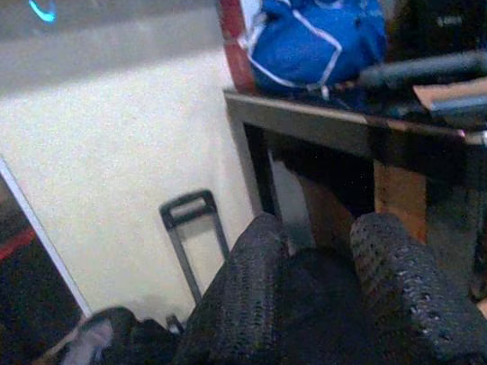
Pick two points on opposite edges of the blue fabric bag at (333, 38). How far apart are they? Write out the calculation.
Real size ~ 28.0 cm
Edge pixels: (246, 38), (385, 38)
Size in pixels = 385 - 246 = 139 px
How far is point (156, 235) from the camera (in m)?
0.990
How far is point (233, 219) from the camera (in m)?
1.090
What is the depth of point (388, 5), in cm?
102.5
